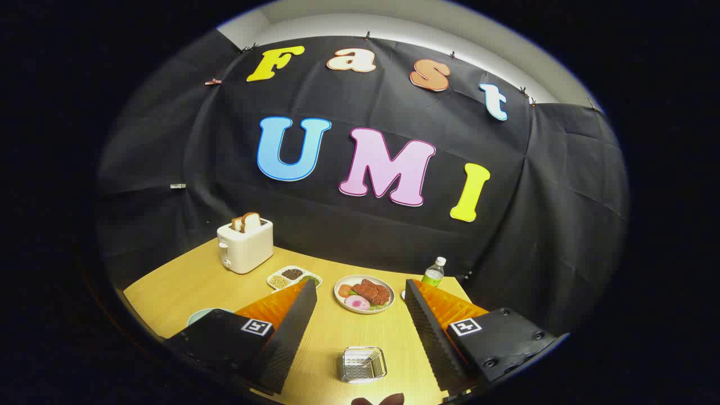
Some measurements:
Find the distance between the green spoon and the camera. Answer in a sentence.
The camera can't see the green spoon from here.
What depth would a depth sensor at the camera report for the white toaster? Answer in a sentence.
It's 50.2cm away.
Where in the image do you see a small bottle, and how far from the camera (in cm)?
[433, 272], 49.0cm
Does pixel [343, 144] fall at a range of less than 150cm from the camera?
Yes.
